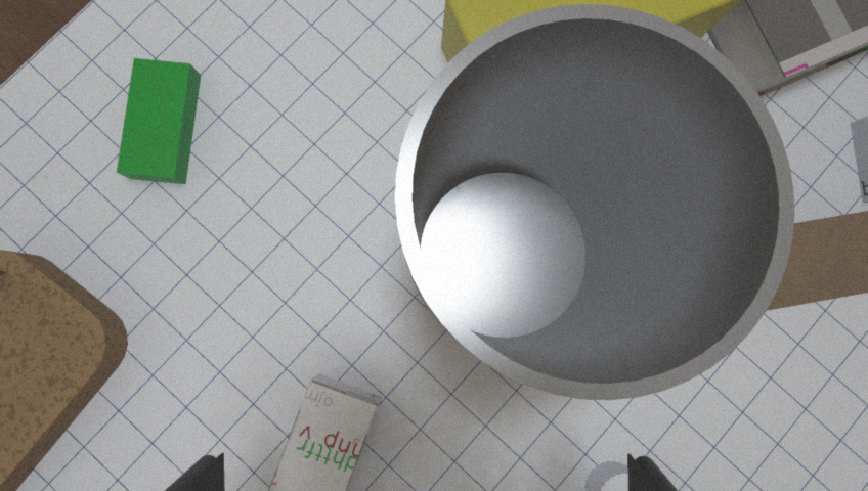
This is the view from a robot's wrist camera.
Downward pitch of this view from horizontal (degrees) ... 83
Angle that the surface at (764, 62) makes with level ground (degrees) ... 90
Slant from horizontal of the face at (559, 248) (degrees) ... 0
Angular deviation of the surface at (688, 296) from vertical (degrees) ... 0
